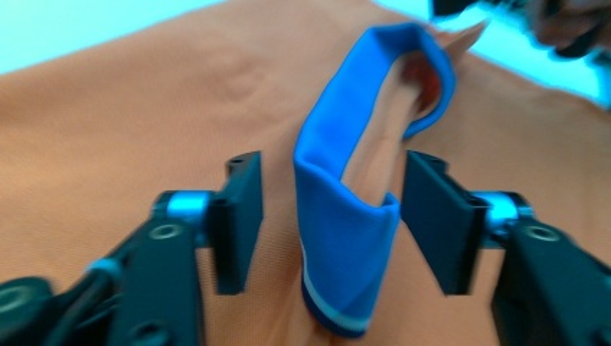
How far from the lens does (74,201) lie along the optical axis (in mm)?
138

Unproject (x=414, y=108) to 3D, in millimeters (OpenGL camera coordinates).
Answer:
(76, 45, -219)

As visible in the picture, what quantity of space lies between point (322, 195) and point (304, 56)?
0.17 metres

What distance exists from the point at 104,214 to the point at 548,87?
377 mm

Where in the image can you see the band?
[339, 253]

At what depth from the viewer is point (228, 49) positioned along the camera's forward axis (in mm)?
230

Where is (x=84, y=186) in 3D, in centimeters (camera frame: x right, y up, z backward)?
(-10.2, -0.6, -14.3)

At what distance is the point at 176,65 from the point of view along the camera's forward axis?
0.21 m

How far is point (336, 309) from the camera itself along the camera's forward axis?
0.10 meters

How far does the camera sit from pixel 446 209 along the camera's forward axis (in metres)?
0.08

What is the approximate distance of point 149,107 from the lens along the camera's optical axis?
0.594ft

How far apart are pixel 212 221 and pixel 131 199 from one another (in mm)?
87

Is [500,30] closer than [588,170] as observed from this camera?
No

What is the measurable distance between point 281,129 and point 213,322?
4.42 inches

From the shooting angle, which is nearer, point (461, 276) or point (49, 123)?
point (461, 276)

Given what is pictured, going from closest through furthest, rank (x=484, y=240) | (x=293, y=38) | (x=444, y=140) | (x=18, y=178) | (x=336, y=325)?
(x=484, y=240)
(x=336, y=325)
(x=18, y=178)
(x=444, y=140)
(x=293, y=38)

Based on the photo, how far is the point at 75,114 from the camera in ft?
0.55

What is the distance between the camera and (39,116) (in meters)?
0.16
